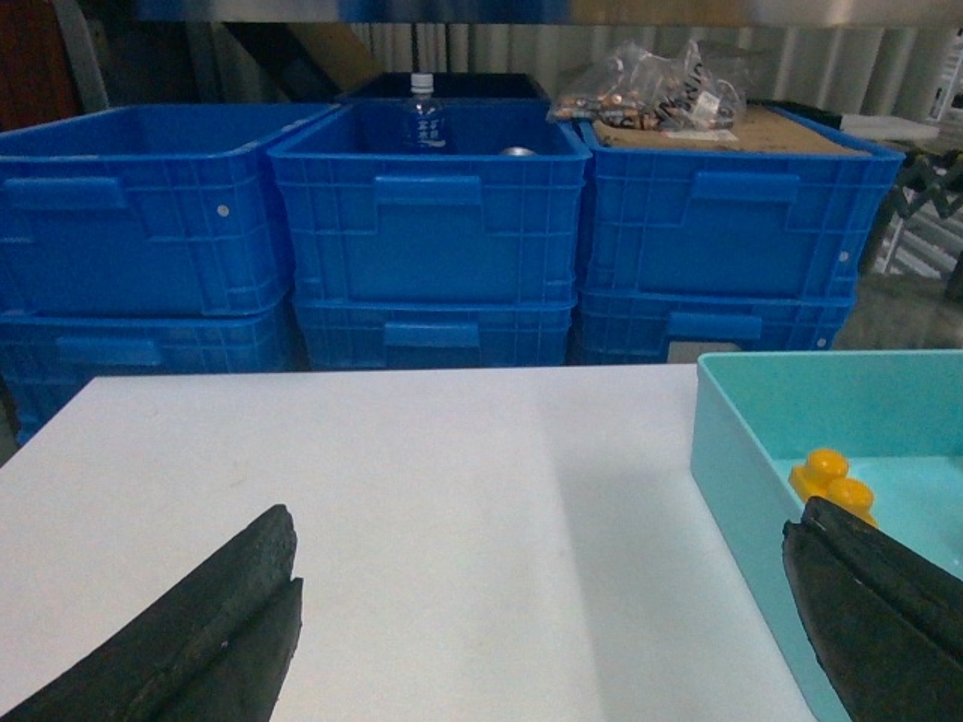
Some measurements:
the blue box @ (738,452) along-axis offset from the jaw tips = 233 mm.
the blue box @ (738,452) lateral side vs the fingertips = Right.
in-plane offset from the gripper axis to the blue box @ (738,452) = Right: 146 mm, down: 168 mm.
